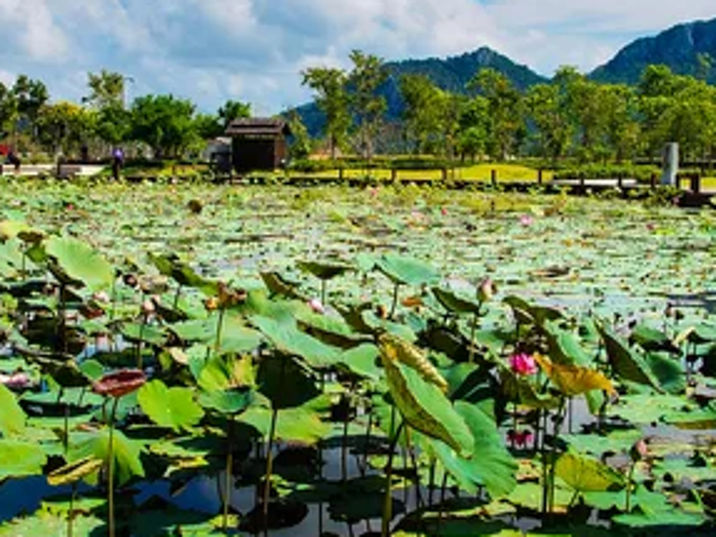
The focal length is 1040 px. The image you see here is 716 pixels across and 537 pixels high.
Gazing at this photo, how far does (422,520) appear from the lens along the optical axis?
2951 millimetres

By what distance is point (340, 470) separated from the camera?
3516mm

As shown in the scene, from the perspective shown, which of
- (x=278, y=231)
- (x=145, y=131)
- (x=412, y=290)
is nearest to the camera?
(x=412, y=290)

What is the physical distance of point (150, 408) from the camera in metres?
2.70

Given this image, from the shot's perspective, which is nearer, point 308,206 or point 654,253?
point 654,253

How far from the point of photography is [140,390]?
107 inches

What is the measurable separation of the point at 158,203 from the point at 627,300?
1207cm

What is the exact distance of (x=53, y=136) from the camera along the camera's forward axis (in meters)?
56.0

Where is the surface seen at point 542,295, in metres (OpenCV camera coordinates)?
(1.23, 0.18, 7.06)

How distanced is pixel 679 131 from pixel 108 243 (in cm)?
4528

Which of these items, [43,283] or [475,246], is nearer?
[43,283]

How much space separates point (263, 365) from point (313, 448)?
102 cm

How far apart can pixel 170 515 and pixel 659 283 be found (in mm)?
5860

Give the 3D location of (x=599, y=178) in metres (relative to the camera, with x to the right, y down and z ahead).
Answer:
(8.09, -3.03, 35.19)

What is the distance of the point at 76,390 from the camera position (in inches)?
149

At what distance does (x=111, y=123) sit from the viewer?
2165 inches

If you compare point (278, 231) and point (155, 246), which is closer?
point (155, 246)

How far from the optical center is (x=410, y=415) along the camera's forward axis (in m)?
2.08

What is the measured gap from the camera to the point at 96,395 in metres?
3.67

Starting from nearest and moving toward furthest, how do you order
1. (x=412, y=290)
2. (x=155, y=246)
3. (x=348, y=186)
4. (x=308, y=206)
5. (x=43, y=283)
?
(x=43, y=283) → (x=412, y=290) → (x=155, y=246) → (x=308, y=206) → (x=348, y=186)

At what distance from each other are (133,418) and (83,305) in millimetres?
1397

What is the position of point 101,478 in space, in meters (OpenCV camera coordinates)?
(-0.73, 0.59, 2.98)

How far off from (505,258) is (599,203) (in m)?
12.0
